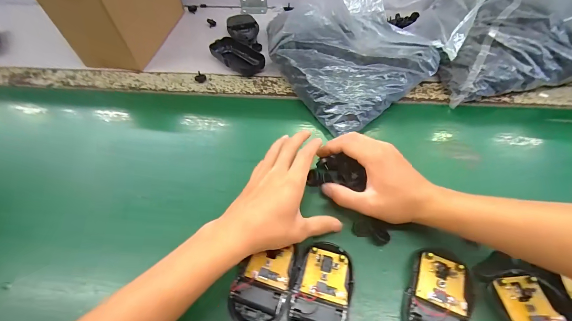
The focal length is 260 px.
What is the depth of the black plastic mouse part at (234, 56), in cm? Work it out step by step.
Opposite edges: (212, 42), (261, 70)
True size ≈ 10.2 cm
Size in pixels = √((261 - 212)² + (70 - 42)²) = 56 px
Depth = focal length × true size / size in pixels = 260 × 10.2 / 56 = 47.4 cm
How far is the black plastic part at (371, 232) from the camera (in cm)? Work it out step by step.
Opposite edges: (353, 222), (390, 238)
True size ≈ 4.6 cm
Size in pixels = √((390 - 353)² + (238 - 222)²) = 40 px
Depth = focal length × true size / size in pixels = 260 × 4.6 / 40 = 29.9 cm
